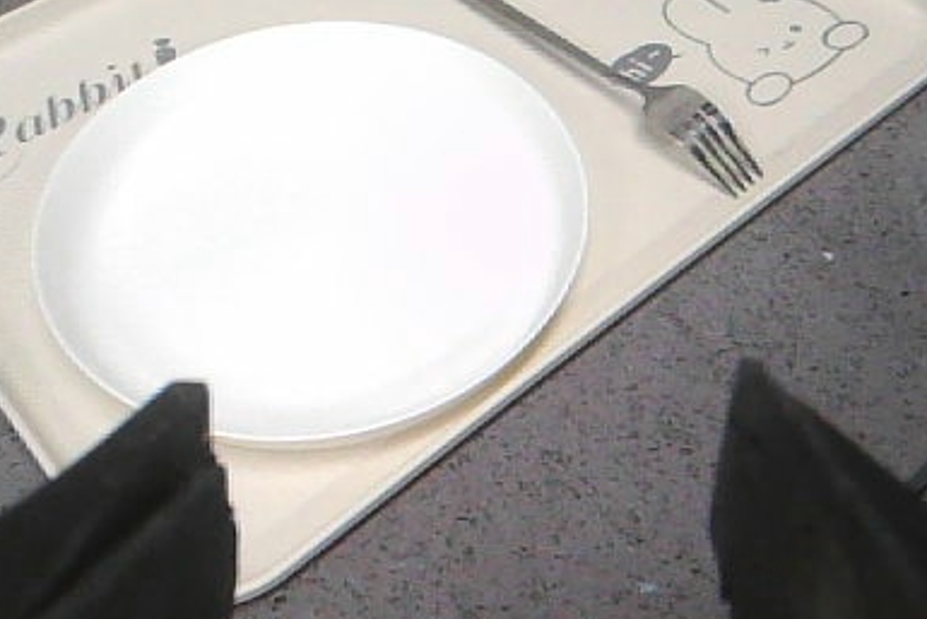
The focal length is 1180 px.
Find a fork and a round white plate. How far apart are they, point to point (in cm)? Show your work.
Fork: at (680, 116), depth ≈ 42.5 cm
Round white plate: at (321, 220), depth ≈ 41.1 cm
Gap across the image ≈ 13.3 cm
Depth gap = 42.5 - 41.1 = 1.4 cm
Straight-line distance = sqrt(gap across the image^2 + depth gap^2) = sqrt(13.3^2 + 1.4^2) = 13.4 cm
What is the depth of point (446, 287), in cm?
39.0
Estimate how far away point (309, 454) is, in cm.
35.4
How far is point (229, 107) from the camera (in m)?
0.444
